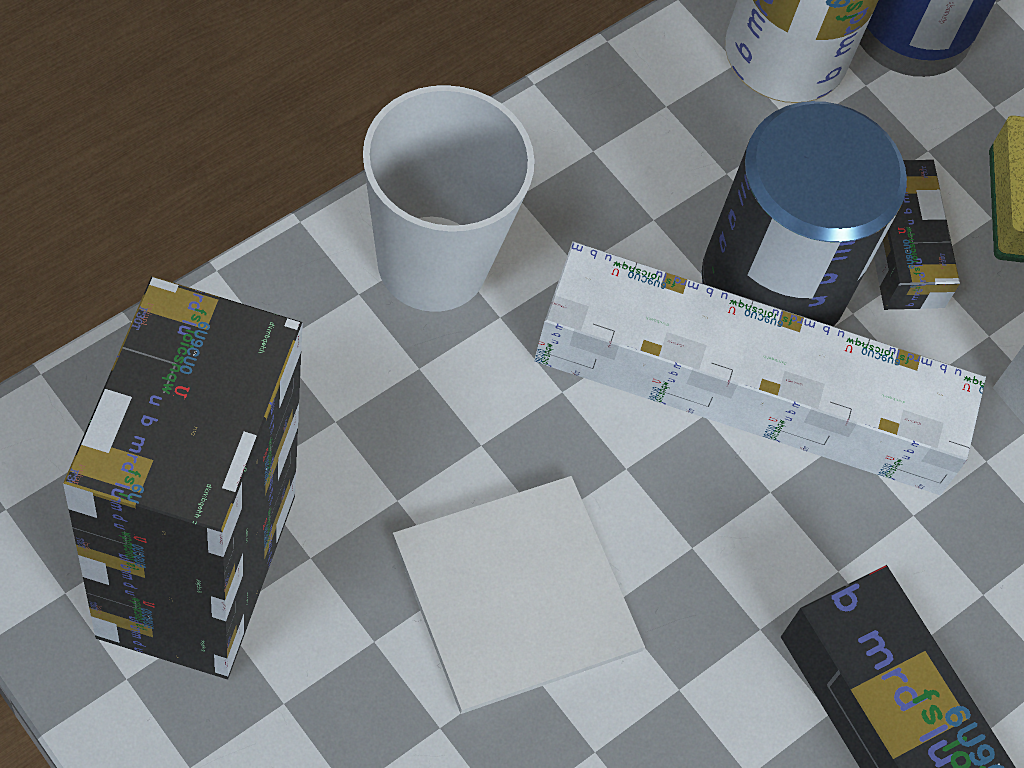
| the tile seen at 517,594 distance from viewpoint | 36.4 inches |
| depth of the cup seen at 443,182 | 38.9 inches |
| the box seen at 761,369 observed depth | 37.4 inches |
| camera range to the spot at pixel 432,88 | 36.7 inches |
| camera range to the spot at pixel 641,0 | 83.8 inches |
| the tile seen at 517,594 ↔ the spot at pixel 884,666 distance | 6.5 inches |
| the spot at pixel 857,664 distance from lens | 35.1 inches |
